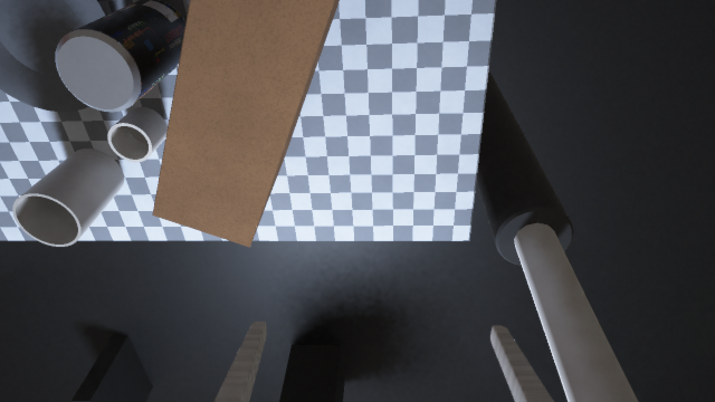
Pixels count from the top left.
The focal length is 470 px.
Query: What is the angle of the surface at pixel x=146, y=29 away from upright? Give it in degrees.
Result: ~0°
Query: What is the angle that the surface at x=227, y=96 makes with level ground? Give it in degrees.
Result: ~0°
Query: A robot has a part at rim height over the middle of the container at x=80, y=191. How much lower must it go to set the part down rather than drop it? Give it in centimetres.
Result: ~9.1 centimetres
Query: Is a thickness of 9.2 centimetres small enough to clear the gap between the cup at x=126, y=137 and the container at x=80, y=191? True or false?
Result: False
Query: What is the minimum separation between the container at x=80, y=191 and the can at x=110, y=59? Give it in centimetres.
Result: ~13.5 centimetres
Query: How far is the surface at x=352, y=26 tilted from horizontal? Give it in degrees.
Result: ~0°
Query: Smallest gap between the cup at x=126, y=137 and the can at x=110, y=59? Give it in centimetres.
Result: ~5.3 centimetres
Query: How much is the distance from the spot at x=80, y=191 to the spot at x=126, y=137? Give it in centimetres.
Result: ~7.4 centimetres
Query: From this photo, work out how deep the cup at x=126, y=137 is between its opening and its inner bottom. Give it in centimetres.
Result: ~3.6 centimetres
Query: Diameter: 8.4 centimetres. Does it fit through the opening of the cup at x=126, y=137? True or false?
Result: False
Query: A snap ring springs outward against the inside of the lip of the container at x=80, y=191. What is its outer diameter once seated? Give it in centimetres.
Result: ~6.2 centimetres
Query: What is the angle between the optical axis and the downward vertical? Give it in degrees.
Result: ~34°
